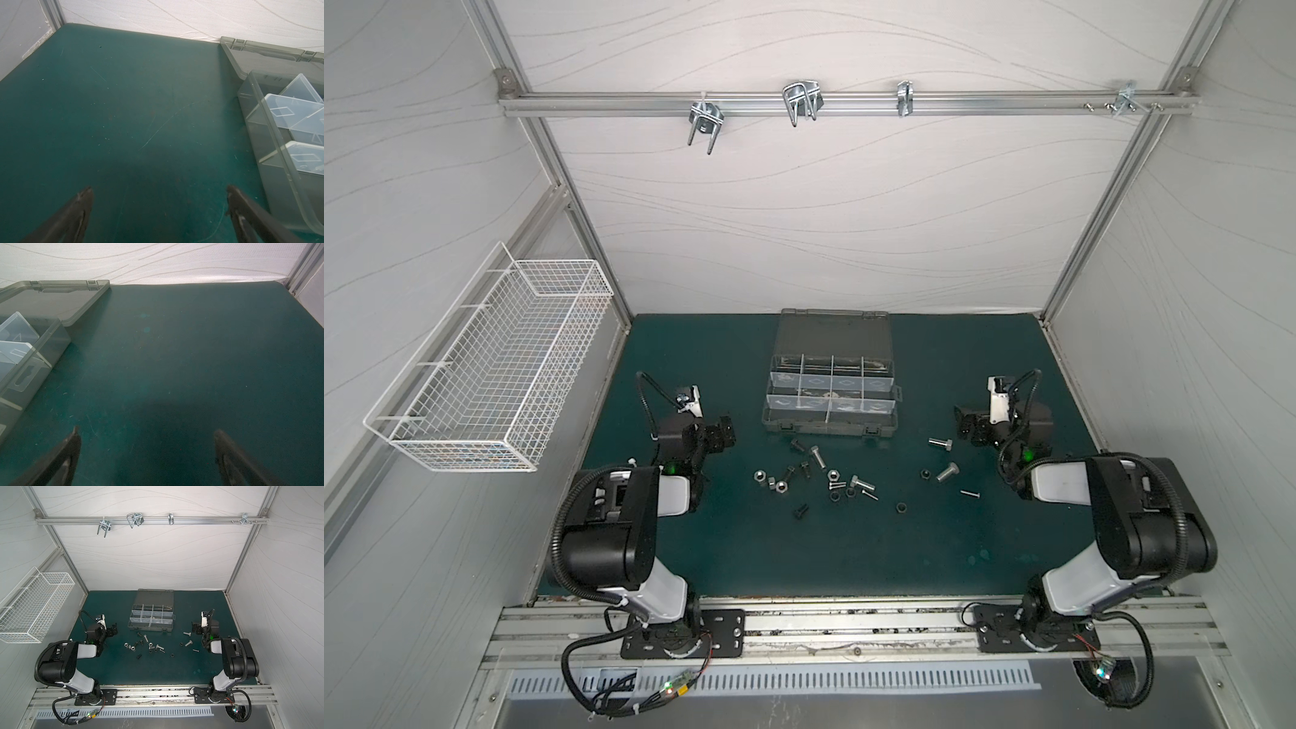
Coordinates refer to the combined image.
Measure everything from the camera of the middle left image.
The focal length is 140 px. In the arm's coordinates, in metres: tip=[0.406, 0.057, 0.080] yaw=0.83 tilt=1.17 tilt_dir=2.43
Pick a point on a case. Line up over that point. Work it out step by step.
Case: at (8, 411)
Where the gripper would land: (149, 454)
Error right in the image ≈ -0.165 m
Error up in the image ≈ 0.040 m
Image right, in the arm's axes = (cos(yaw), sin(yaw)) = (cos(0.83), sin(0.83)) = (0.675, 0.738)
Image up, in the arm's axes = (-sin(yaw), cos(yaw)) = (-0.738, 0.675)
Move = error right × image right + error up × image up = -0.165 × (0.675, 0.738) + 0.040 × (-0.738, 0.675) = (-0.141, -0.095) m
Target = tip + move = (0.406, 0.057) + (-0.141, -0.095) = (0.265, -0.038) m
Distance to move = √((-0.141)² + (-0.095)²) = 0.170 m
Lined up already (within 0.02 m)? 0.170 ≥ 0.02, so no
